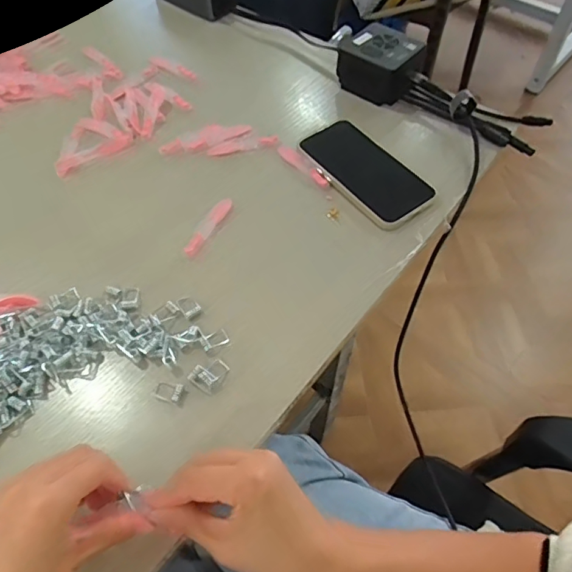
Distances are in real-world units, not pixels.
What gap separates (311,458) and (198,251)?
0.692ft

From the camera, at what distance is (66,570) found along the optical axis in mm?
272

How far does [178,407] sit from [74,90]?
0.426 meters

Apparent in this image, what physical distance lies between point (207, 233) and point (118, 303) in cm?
10.5

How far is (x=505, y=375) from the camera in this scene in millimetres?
1178

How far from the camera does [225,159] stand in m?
0.514

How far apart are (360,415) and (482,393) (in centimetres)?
29.7

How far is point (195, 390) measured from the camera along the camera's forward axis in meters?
0.374

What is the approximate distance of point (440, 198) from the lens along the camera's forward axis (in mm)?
477

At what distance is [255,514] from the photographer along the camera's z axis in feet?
0.918

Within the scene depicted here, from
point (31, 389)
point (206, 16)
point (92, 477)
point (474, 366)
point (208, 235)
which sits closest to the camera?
point (92, 477)

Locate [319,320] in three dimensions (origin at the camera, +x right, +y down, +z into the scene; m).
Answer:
(0.030, 0.031, 0.425)

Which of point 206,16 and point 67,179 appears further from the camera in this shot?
point 206,16

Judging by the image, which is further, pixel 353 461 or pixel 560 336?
pixel 560 336

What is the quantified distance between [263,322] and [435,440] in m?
0.840

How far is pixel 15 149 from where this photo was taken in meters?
0.525

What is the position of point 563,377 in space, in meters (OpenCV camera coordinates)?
(0.687, 0.227, 1.196)

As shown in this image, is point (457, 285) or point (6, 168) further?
point (457, 285)

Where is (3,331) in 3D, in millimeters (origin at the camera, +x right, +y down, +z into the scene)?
(-229, 37, 392)

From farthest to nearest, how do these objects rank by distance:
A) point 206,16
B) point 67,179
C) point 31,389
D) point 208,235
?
point 206,16 → point 67,179 → point 208,235 → point 31,389

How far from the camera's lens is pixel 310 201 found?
48.1 cm

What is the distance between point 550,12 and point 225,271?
1739 millimetres

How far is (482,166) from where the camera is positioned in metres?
0.502
